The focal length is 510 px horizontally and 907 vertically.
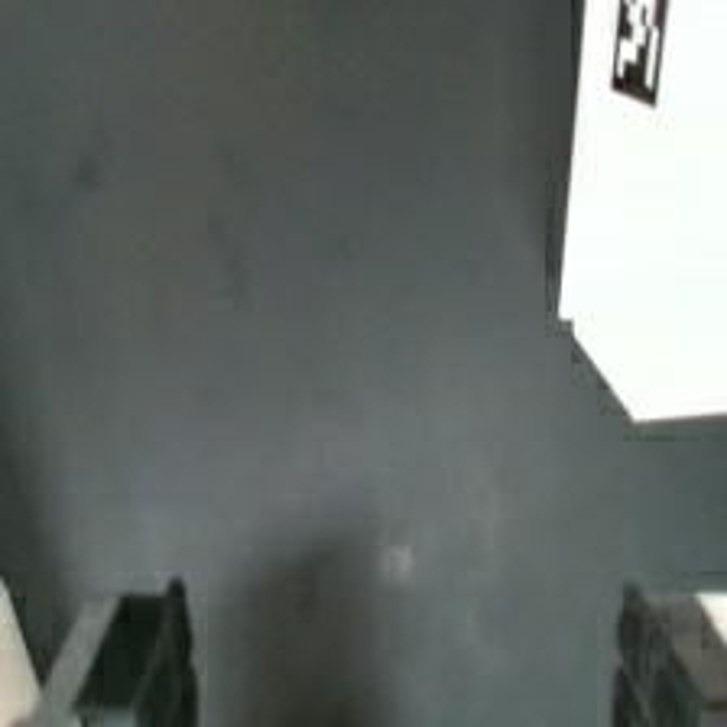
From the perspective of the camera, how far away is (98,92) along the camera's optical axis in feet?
0.457

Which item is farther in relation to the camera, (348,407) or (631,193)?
(348,407)

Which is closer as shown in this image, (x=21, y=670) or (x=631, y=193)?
(x=631, y=193)

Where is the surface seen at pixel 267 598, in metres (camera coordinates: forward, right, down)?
(0.180, -0.035, 0.048)

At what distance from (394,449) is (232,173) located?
2.82 inches

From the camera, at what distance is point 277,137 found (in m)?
0.146

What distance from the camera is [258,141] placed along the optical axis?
0.479ft

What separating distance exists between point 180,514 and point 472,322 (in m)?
0.102

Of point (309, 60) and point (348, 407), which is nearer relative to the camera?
point (309, 60)

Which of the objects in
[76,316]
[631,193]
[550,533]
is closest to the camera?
[631,193]

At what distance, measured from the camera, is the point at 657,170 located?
0.391 ft

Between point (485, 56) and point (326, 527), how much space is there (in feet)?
0.325

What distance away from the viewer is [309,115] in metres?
0.146

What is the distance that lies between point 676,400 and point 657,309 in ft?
0.042

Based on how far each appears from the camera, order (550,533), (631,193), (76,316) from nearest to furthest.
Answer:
(631,193) → (76,316) → (550,533)

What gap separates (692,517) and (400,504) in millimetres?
110

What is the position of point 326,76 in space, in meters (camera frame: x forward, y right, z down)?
(0.144, -0.012, -0.045)

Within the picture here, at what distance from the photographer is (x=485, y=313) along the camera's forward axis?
0.165 m

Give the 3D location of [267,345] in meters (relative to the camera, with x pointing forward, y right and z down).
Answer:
(0.160, -0.032, -0.002)

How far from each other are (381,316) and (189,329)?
0.059 m

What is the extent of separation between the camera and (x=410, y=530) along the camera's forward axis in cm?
18.0

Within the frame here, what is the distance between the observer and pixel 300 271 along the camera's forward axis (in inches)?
6.13

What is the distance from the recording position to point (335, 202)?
0.152 meters
